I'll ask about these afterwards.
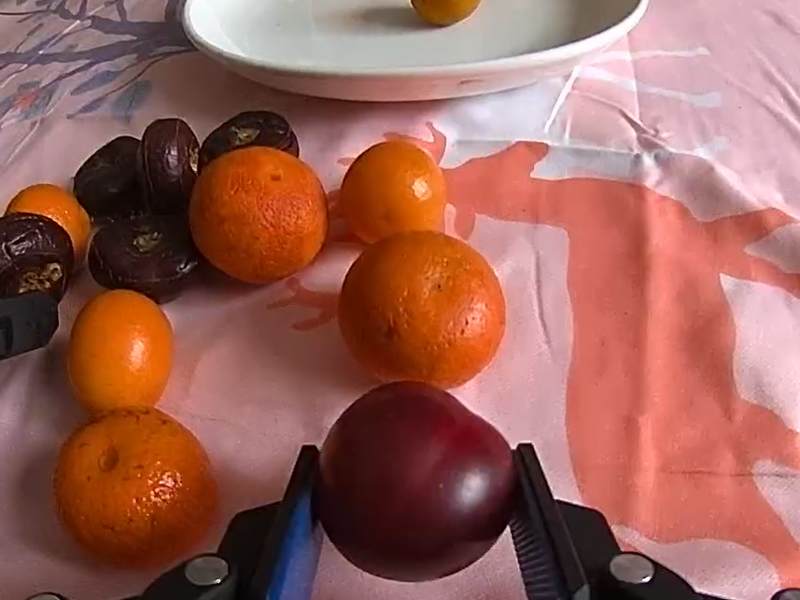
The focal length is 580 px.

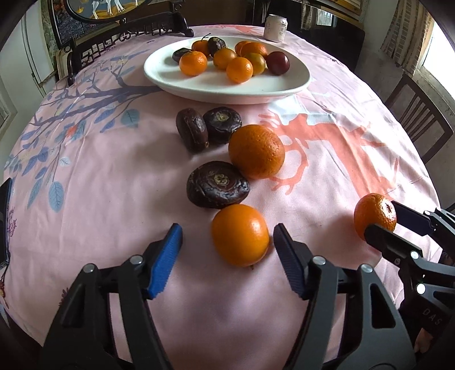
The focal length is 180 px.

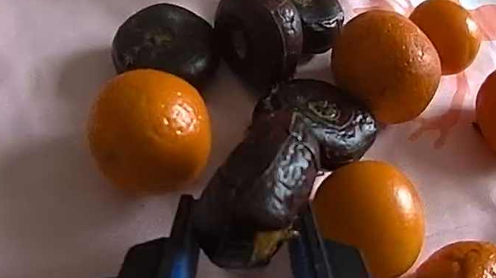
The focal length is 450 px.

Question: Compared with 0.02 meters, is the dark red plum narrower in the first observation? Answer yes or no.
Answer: No

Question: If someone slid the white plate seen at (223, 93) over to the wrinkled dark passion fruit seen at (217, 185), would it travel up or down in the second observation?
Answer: down

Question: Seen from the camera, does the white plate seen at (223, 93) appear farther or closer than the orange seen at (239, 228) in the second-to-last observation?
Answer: farther

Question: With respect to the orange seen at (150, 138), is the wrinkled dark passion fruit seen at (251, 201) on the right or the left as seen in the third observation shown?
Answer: right

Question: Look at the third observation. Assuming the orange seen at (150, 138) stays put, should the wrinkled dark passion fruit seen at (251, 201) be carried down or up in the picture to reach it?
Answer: up

